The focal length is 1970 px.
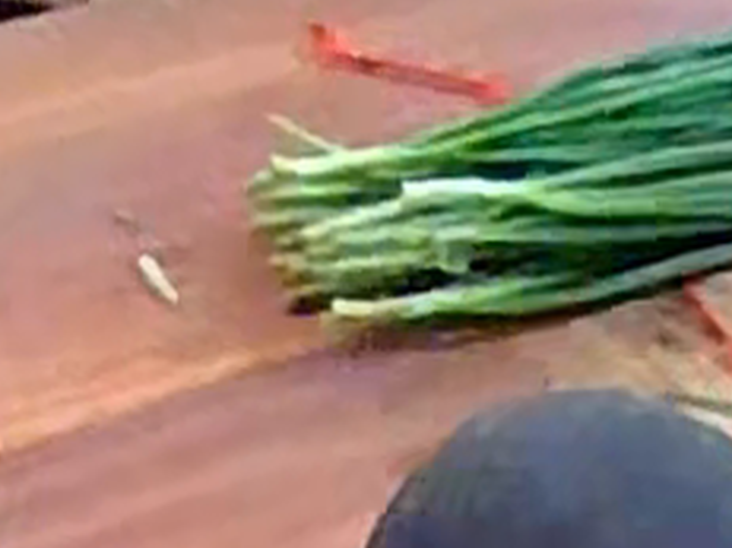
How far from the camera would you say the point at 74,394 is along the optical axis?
659 mm

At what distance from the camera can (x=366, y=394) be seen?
2.228 ft

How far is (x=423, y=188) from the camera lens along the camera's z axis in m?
0.67

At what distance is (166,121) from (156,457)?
0.17 metres

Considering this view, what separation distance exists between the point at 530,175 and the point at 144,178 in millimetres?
165

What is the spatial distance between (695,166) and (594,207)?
4.6 cm

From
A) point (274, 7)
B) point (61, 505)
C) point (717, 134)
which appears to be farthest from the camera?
point (274, 7)

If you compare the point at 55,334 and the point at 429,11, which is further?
the point at 429,11

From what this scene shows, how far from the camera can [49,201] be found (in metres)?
0.74

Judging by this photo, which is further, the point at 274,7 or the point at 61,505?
the point at 274,7

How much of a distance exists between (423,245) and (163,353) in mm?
96

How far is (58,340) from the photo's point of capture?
2.199 feet

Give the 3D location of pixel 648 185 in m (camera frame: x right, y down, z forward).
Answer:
(0.100, -0.031, 0.697)

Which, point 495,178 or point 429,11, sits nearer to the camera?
point 495,178

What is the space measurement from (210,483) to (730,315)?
195 mm

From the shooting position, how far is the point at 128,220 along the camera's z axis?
0.72m

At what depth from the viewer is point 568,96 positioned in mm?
706

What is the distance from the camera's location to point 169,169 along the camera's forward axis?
767mm

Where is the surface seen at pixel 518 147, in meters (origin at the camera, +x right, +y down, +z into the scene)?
(0.053, -0.044, 0.685)

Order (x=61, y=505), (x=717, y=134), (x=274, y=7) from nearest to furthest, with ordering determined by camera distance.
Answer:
(x=61, y=505), (x=717, y=134), (x=274, y=7)

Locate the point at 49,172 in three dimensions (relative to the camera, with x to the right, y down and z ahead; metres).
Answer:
(-0.121, -0.039, 0.757)

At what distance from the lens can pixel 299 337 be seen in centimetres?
68.6

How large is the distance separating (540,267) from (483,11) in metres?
0.21
